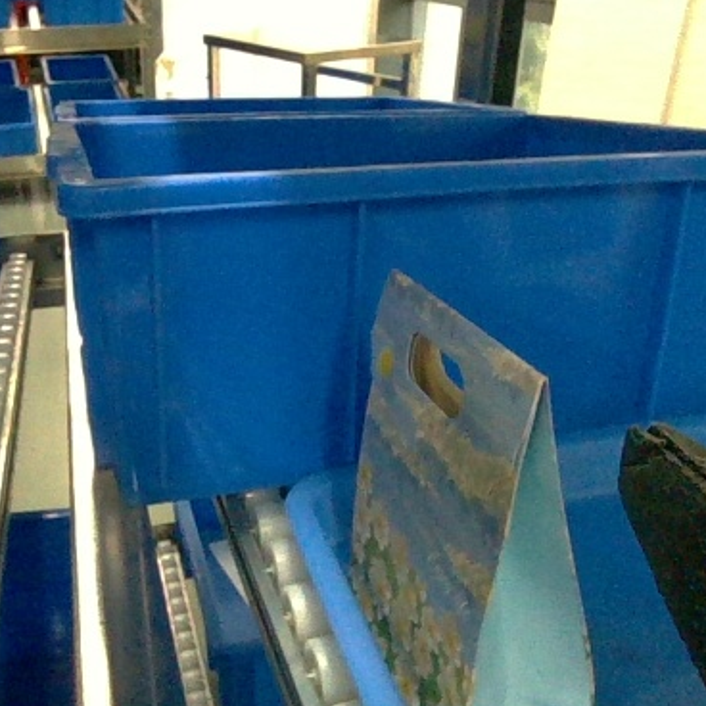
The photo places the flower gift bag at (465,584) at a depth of 24.7 cm.
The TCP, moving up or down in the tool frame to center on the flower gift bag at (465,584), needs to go 13.8 cm down.
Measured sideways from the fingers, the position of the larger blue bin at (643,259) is 21.6 cm to the right.
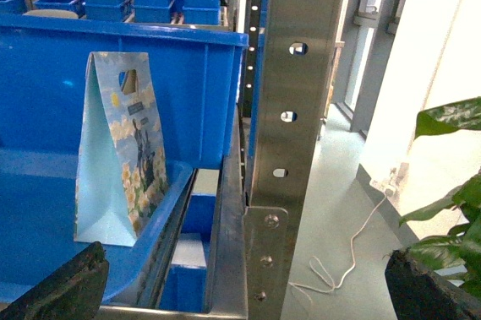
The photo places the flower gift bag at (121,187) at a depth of 26.4 cm.
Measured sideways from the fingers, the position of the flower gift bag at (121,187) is 8.6 cm to the left.
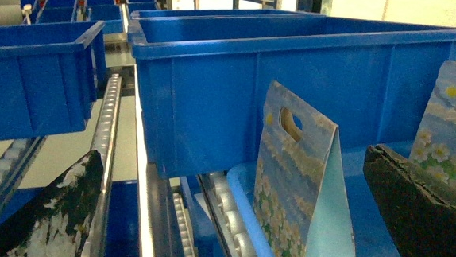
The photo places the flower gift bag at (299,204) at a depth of 25.0 cm.
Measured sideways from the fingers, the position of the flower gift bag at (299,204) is 6.4 cm to the right.
